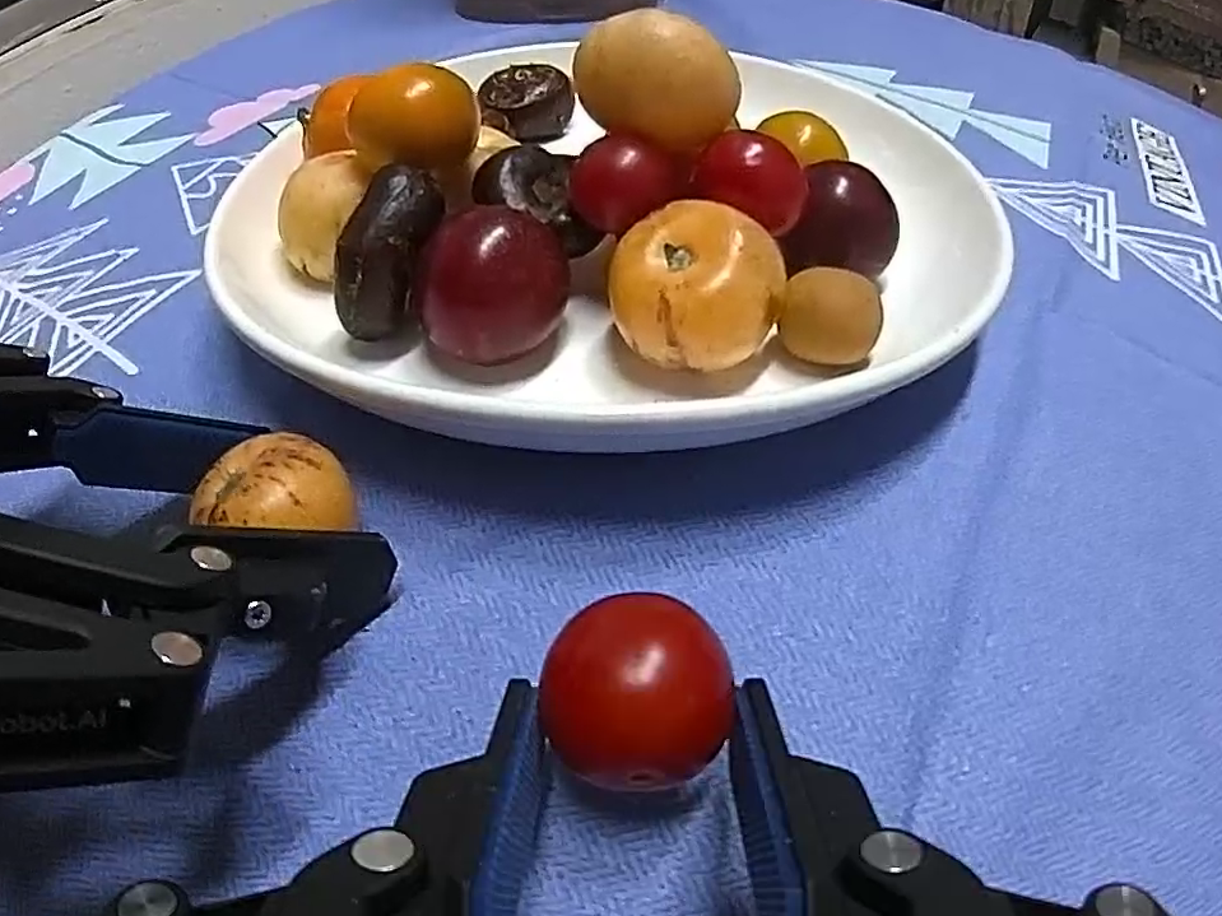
Query: Quick check: width of the small red tomato at (633, 682), in mm? Return JSON.
Result: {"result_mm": 29}
